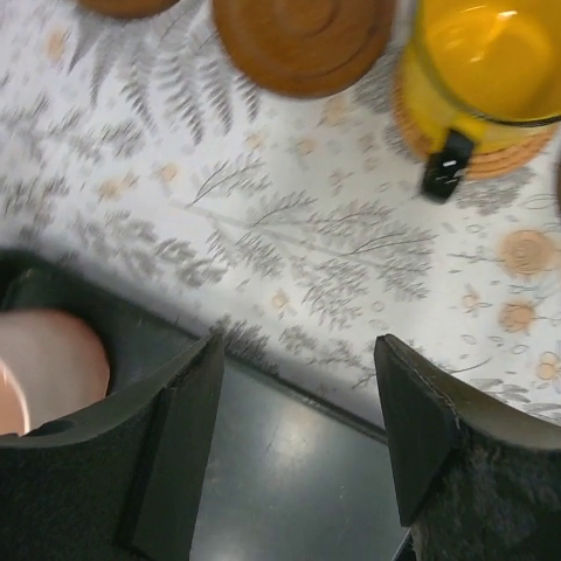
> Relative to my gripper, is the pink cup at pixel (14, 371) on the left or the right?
left
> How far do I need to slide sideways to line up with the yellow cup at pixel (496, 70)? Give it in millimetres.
right by 109 mm
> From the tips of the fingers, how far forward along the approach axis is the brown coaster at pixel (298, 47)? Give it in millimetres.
195 mm
